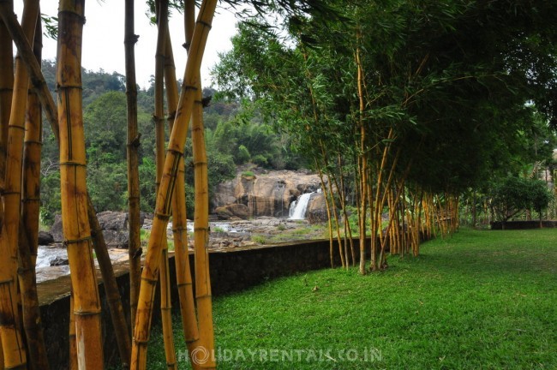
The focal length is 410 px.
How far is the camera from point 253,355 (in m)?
2.71

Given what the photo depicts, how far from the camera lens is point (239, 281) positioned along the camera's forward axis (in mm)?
4980

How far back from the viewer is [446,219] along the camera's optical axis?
44.6 feet

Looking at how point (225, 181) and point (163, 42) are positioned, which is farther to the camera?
point (225, 181)

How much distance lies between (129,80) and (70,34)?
1.09 ft

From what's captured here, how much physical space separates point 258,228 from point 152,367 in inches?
581

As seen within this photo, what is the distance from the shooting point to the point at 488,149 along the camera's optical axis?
25.3 ft

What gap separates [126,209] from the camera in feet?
58.4

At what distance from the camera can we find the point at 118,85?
42.2m

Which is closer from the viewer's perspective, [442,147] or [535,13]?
[535,13]

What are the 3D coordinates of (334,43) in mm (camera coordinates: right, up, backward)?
(238, 601, -1734)

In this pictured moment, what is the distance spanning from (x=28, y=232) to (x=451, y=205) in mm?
15827

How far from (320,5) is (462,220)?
21.5 metres

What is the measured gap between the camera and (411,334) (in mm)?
2986

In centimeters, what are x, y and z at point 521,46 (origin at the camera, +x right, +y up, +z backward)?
(273, 155, -459)

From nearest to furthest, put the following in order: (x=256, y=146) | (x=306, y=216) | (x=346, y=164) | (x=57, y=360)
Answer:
(x=57, y=360), (x=346, y=164), (x=306, y=216), (x=256, y=146)

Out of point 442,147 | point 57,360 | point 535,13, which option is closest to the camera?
point 57,360

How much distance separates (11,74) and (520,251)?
8.91m

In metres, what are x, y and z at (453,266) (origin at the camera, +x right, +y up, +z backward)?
(2.60, -1.22, -6.09)

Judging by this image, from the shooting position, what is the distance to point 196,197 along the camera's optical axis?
46.7 inches

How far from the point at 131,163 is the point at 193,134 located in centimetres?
20

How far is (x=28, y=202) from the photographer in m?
1.12

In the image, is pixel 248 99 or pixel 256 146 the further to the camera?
pixel 256 146
